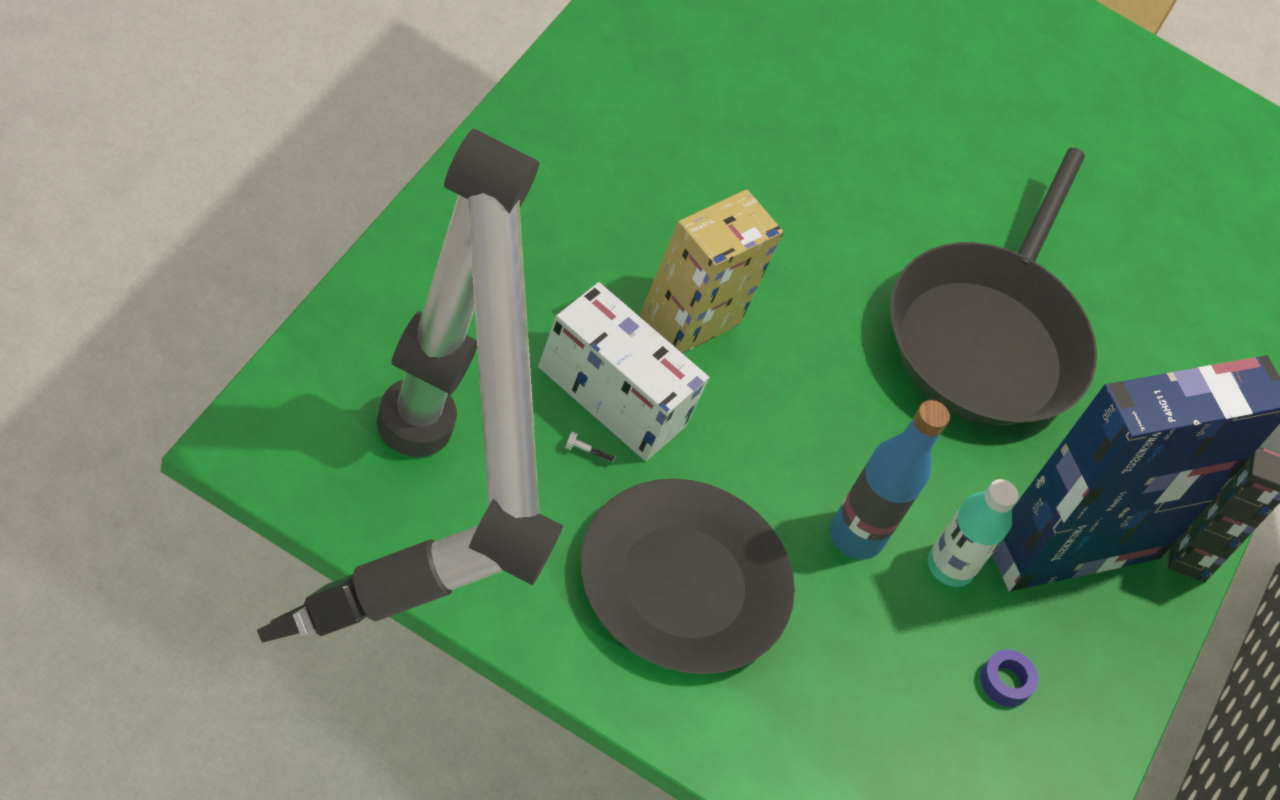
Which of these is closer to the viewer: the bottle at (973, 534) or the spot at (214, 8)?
bottle at (973, 534)
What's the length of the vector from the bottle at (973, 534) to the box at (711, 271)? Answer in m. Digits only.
0.4
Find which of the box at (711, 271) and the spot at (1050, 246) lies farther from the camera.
spot at (1050, 246)
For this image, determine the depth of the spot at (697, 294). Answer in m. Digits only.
2.2
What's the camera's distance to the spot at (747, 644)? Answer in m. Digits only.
2.1
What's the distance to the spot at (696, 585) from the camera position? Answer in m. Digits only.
2.2
